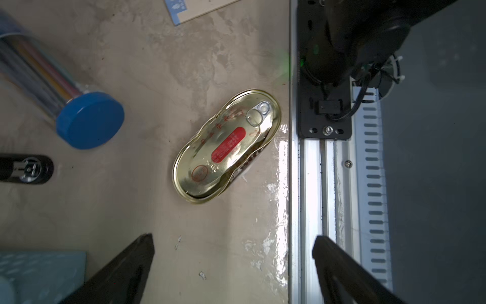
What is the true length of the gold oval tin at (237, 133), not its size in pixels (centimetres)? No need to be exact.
It's 15 centimetres long.
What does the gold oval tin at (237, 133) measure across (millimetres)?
roughly 66 millimetres
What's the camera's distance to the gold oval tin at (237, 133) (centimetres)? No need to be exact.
The camera is 19 centimetres from the gold oval tin at (237, 133).
